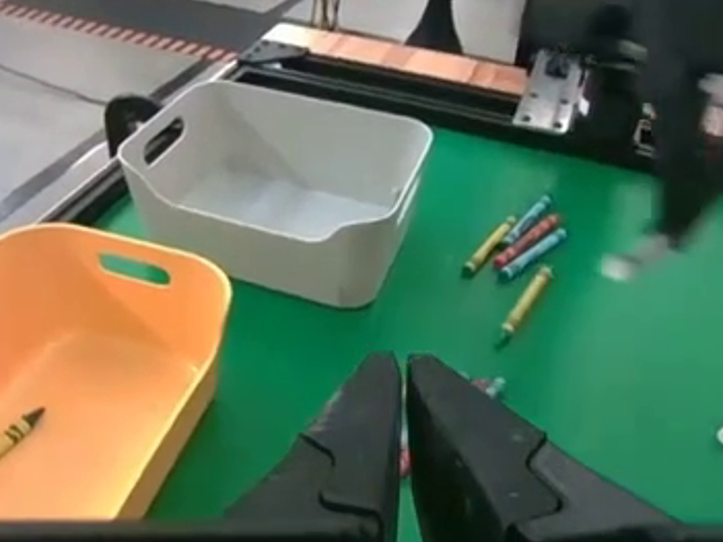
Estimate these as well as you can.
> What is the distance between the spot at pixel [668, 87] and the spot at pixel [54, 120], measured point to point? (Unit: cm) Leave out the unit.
237.4
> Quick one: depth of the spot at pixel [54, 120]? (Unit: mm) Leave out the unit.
2284
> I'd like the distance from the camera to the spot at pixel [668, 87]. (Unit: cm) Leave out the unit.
28.4
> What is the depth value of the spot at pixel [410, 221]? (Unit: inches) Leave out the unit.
21.1
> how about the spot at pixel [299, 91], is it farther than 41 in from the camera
no
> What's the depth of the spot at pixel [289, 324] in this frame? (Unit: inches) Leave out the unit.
17.4
